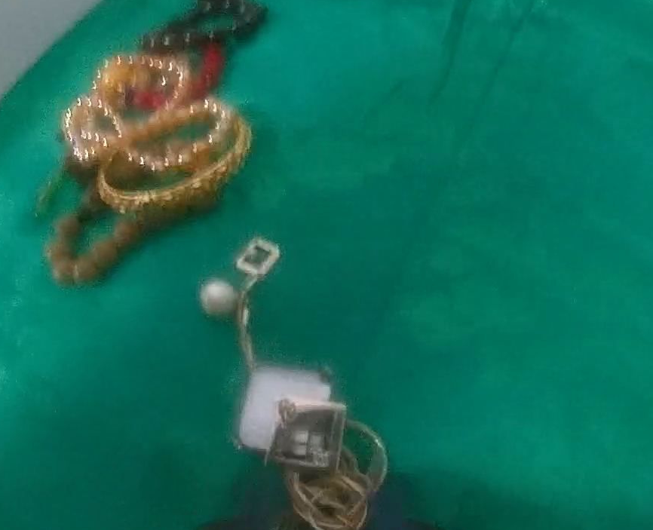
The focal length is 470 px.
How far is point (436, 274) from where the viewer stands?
0.484ft

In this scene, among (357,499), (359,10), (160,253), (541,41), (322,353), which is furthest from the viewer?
(359,10)

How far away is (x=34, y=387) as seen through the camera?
0.500ft

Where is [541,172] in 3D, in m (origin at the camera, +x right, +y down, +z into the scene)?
(0.081, -0.039, 0.162)

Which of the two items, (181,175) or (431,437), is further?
(181,175)

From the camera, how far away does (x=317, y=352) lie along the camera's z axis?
141mm

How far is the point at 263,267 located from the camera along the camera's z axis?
6.12 inches

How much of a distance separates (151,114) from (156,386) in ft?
0.448

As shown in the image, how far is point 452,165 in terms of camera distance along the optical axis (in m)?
0.169

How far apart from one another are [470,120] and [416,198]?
4.8cm

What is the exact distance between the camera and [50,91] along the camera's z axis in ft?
0.859

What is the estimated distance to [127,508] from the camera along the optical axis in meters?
0.125

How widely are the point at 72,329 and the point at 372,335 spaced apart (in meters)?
0.116

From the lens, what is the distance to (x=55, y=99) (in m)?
0.253

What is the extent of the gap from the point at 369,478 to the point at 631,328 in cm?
9.9

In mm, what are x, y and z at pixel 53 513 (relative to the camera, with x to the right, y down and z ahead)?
(-99, 84, 127)

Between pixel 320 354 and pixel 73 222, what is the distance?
0.417 ft

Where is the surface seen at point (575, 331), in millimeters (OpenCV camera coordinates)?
(79, 18, 131)

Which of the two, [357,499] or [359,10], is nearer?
[357,499]

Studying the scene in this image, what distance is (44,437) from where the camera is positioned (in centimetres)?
14.1

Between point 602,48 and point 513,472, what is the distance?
0.711ft

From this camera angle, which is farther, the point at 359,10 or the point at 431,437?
the point at 359,10

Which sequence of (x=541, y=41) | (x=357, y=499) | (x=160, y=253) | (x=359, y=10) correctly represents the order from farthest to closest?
(x=359, y=10), (x=541, y=41), (x=160, y=253), (x=357, y=499)
